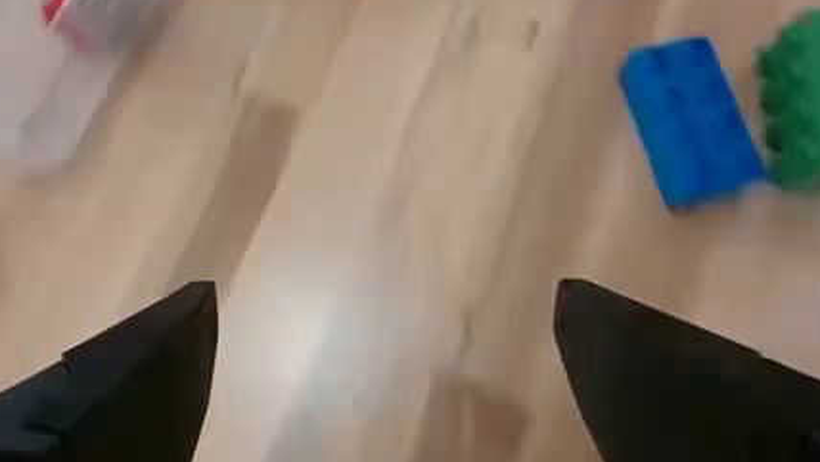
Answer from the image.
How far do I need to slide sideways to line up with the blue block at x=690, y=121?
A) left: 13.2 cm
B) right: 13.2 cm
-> B)
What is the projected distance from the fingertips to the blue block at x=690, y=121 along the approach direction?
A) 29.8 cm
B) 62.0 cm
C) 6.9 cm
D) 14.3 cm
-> D)
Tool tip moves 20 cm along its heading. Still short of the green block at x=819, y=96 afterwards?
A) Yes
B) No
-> B)
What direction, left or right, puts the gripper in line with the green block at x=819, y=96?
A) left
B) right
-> B)
